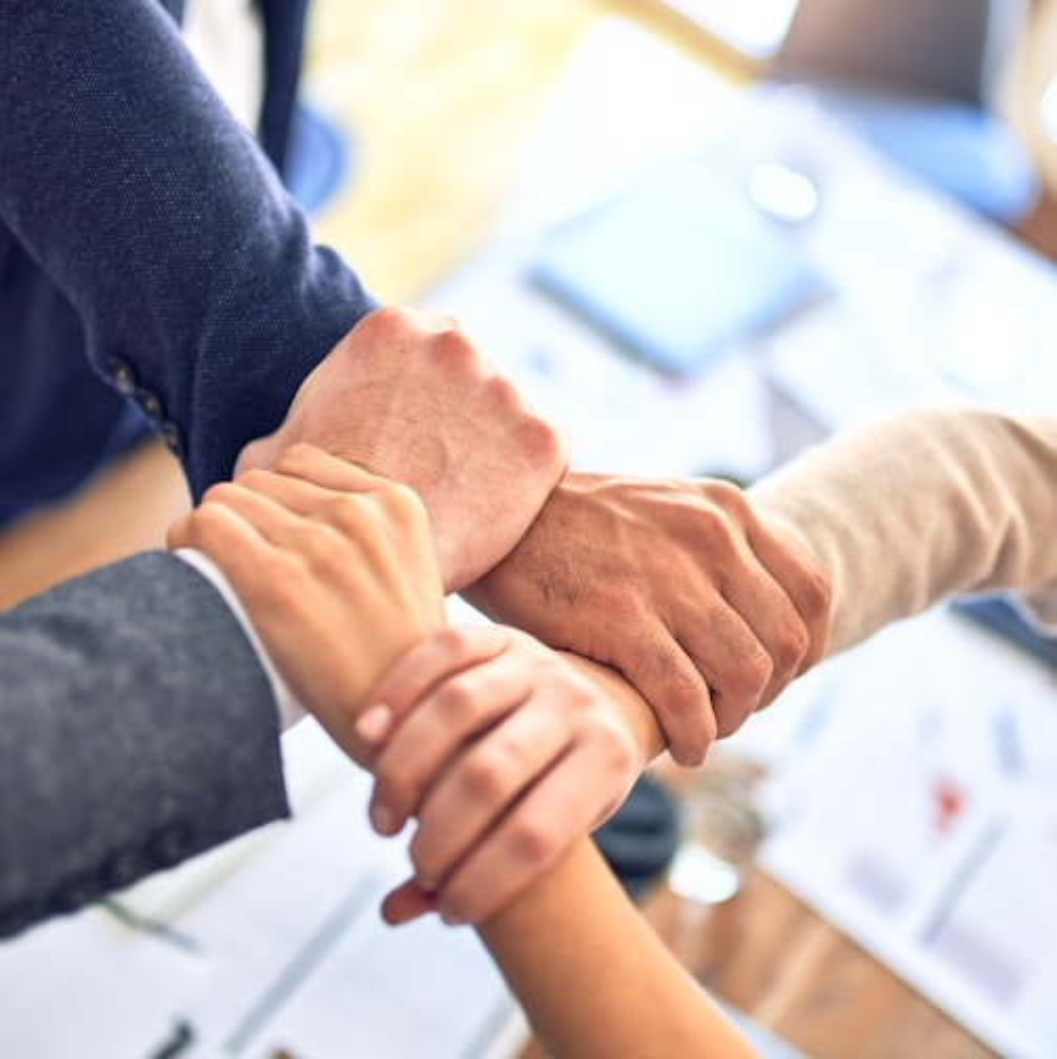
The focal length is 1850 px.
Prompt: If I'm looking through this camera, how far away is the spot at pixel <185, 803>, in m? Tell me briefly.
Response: Maybe 0.71 m.

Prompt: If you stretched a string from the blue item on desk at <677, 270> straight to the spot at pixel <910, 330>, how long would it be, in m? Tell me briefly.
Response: roughly 0.22 m

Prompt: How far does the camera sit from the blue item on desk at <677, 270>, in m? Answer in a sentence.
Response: The camera is 1.46 m from the blue item on desk at <677, 270>.

